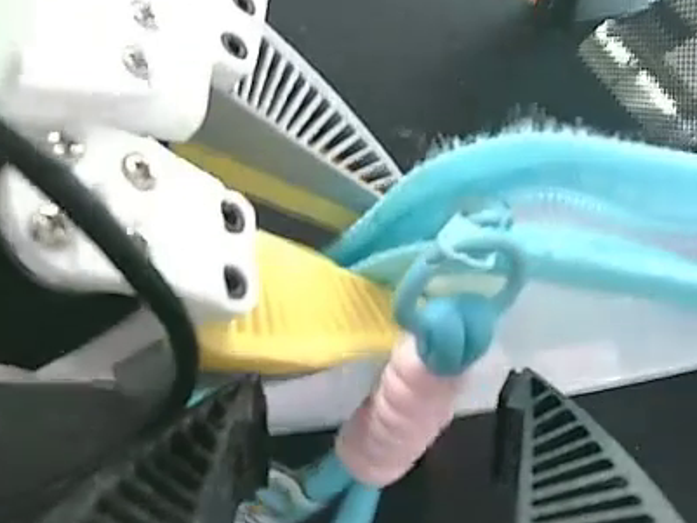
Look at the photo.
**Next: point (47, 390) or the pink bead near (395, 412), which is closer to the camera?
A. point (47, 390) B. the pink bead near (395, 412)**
B.

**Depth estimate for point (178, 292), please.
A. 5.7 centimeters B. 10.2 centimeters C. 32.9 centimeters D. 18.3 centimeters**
B.

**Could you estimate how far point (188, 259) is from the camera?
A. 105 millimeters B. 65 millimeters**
A.

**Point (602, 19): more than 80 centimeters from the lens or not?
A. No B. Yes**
A.

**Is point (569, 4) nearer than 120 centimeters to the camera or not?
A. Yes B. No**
A.

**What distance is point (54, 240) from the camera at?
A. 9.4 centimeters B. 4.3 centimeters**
A.

